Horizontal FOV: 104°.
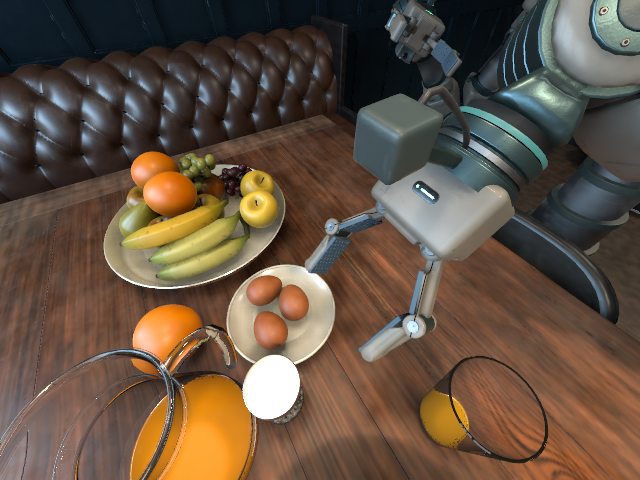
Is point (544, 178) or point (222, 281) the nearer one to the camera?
point (222, 281)

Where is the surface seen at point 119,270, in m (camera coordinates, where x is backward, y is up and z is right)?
(-0.394, -0.048, -0.316)

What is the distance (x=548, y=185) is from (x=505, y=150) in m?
2.243

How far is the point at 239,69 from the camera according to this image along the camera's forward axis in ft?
3.641

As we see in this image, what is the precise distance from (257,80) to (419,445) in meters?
1.382

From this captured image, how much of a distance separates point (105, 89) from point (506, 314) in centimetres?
139.5

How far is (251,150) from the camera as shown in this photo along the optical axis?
0.680m

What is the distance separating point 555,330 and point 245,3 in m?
1.605

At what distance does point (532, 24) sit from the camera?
12.3cm

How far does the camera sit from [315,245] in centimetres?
46.2

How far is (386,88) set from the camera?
6.069 ft

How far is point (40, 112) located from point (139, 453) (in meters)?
1.209

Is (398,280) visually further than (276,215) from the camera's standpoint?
No

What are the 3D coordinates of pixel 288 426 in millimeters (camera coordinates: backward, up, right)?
(-289, -216, -36)

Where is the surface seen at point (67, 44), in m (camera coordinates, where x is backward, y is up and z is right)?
(-0.964, 0.754, -0.974)

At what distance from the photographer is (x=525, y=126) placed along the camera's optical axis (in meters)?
0.128

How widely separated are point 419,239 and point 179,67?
4.218 feet

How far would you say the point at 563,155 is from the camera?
6.543ft

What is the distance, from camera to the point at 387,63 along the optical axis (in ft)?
5.657

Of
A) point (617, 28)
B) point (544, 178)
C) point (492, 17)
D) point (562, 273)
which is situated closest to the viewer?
point (617, 28)

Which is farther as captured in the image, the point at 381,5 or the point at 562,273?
the point at 381,5

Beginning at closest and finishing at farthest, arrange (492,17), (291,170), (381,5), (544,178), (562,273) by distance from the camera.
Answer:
1. (562,273)
2. (291,170)
3. (381,5)
4. (544,178)
5. (492,17)

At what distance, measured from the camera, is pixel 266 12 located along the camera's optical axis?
1212 millimetres
